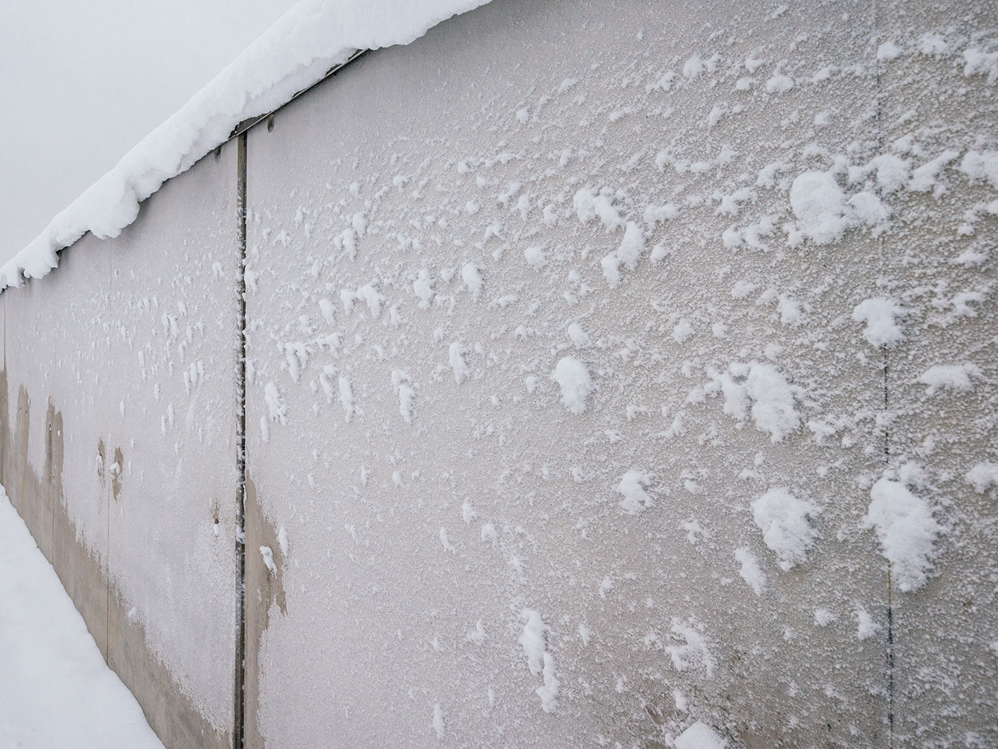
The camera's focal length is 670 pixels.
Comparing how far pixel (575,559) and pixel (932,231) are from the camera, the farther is pixel (575,559).
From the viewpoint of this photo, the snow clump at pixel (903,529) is 85 centimeters away.
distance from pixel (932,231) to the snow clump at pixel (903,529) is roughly 38 centimeters
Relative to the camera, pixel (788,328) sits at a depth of 96 centimeters.
